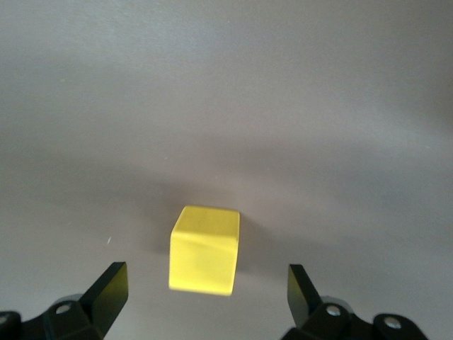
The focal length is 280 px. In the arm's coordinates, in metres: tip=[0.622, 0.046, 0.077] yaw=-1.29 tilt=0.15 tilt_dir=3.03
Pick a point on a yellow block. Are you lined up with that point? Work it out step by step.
Yellow block: pixel (205, 234)
Spot straight below the gripper: (215, 239)
Error right in the image ≈ -0.007 m
Error up in the image ≈ 0.003 m
Image right, in the arm's axes = (cos(yaw), sin(yaw)) = (cos(-1.29), sin(-1.29)) = (0.277, -0.961)
Image up, in the arm's axes = (-sin(yaw), cos(yaw)) = (0.961, 0.277)
Move = error right × image right + error up × image up = -0.007 × (0.277, -0.961) + 0.003 × (0.961, 0.277) = (0.001, 0.008) m
Target = tip + move = (0.622, 0.046) + (0.001, 0.008) = (0.623, 0.054) m
Length of the move = √(0.001² + 0.008²) = 0.008 m
Lined up (within 0.02 m)? 0.008 < 0.02, so yes
